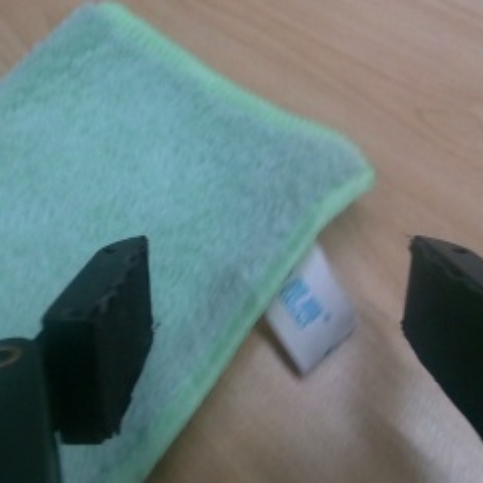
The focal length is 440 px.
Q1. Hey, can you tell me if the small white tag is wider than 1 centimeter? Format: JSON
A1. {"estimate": true}

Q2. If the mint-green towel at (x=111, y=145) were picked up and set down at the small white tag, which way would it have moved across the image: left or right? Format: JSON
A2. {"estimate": "right"}

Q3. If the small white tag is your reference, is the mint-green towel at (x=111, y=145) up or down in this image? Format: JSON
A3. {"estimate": "up"}

